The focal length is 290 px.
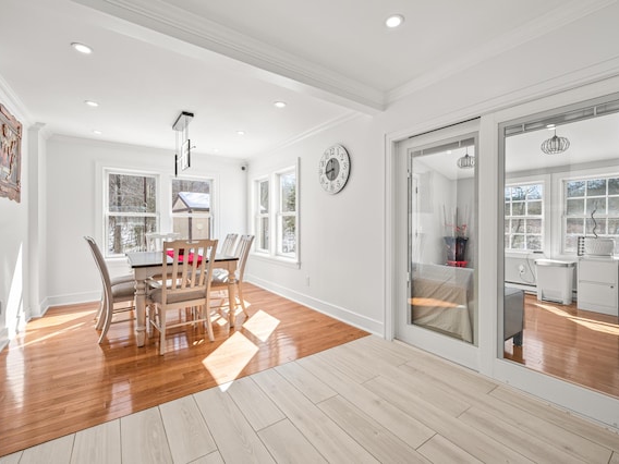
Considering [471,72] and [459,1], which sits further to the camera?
[471,72]

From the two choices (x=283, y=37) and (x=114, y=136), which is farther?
(x=114, y=136)

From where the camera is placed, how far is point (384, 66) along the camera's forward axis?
2568mm

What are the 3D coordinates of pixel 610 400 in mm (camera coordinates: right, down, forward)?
(1792, 1000, 1682)

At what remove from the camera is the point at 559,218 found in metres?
1.98

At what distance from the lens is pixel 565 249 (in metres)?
1.97

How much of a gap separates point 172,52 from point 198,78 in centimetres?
40

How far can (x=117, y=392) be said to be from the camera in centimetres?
218

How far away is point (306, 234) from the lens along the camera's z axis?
4446 millimetres

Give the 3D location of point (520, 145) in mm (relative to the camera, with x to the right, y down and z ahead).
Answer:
(1573, -645, 2134)

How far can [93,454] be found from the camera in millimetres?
1596

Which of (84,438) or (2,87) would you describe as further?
(2,87)

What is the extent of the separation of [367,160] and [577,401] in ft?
8.69

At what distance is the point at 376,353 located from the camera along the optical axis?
2.78 meters

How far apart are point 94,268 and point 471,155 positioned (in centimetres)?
548

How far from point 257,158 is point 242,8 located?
12.9 feet

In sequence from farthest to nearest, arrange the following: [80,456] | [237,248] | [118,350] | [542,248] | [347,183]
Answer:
[237,248] > [347,183] > [118,350] > [542,248] > [80,456]

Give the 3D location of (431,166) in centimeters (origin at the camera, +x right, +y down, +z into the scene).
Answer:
(118, -64, 280)

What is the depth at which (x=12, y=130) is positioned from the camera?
3.30 m

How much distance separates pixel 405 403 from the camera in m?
1.98

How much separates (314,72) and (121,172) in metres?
4.14

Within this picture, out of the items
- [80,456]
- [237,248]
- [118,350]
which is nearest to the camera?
[80,456]

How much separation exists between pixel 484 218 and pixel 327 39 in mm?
1837
